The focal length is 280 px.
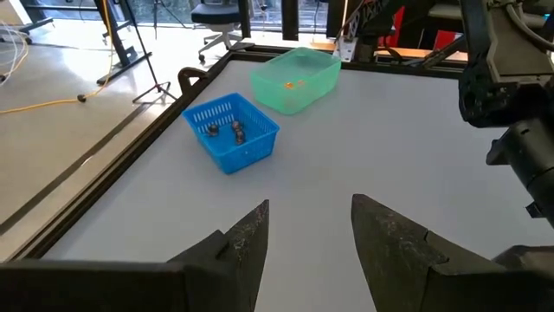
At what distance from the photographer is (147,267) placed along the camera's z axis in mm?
37

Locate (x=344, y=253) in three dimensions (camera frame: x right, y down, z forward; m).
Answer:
(0.080, 0.117, 0.346)

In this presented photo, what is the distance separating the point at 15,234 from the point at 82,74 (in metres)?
1.914

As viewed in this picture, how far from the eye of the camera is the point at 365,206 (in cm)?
9.0

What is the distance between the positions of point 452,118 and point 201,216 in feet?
1.627

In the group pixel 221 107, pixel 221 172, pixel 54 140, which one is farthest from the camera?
pixel 54 140

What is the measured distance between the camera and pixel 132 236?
377mm

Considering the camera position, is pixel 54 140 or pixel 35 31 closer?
pixel 54 140

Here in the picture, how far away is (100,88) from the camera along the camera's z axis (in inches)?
98.30

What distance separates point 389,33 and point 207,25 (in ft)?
8.185

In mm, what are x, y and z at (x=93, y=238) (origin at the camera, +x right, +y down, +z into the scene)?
(-253, 108, 376)

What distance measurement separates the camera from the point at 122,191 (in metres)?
0.436

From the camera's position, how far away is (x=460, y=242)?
350 millimetres

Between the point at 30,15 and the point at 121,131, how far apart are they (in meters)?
2.880

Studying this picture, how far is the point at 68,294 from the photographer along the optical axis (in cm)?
3.7

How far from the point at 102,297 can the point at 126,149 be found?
20.35 inches

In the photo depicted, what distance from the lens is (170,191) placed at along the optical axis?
0.432 m

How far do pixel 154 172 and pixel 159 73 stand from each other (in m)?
2.582

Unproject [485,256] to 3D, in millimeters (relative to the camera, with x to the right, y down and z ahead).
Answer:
(249, 119, 335)

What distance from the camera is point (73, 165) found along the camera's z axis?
69.74 inches

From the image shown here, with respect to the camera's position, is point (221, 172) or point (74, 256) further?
point (221, 172)

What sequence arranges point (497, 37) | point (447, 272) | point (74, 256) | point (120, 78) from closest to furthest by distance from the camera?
point (447, 272)
point (497, 37)
point (74, 256)
point (120, 78)

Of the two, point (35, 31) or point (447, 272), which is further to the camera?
point (35, 31)
